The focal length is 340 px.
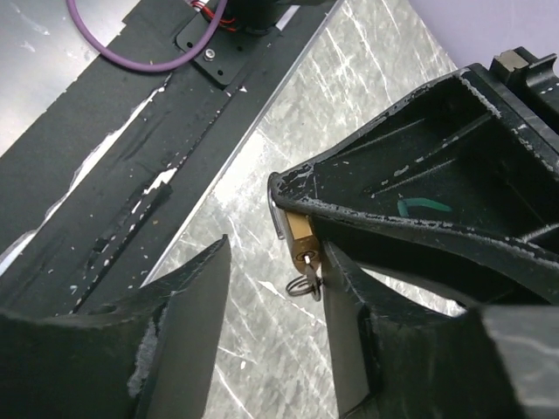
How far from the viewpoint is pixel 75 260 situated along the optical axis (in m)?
0.30

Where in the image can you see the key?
(307, 282)

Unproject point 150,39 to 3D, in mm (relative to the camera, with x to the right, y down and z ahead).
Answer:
(-135, -168, 341)

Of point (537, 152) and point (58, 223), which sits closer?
point (537, 152)

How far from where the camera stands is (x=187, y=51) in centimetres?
35.5

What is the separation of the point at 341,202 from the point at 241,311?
0.28 meters

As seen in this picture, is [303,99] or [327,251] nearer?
[327,251]

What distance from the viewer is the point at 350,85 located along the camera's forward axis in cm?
47.7

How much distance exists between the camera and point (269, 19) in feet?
1.24

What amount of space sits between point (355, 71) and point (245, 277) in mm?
323

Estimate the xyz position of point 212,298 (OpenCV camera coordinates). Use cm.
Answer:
(-2.5, 3.1, 11.8)

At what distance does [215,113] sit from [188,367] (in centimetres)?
32.2

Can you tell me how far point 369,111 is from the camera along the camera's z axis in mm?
492

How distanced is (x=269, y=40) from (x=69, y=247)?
31.7 cm

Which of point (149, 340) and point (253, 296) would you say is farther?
point (253, 296)

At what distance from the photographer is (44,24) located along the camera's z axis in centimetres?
29.7

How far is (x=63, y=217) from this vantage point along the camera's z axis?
0.29 meters

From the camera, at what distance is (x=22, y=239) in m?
0.28
